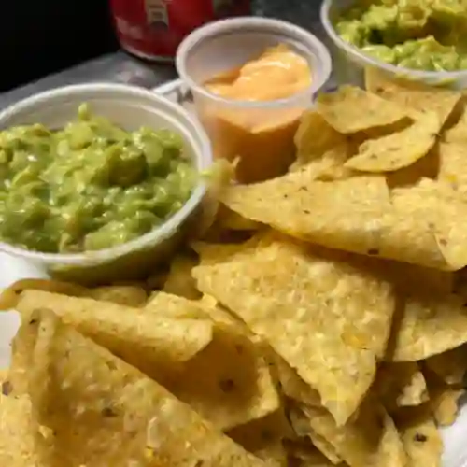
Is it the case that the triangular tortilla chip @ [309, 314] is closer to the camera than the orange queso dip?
yes
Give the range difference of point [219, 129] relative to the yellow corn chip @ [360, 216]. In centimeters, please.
approx. 7.4 cm
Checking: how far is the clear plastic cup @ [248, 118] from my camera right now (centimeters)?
approx. 52.5 cm
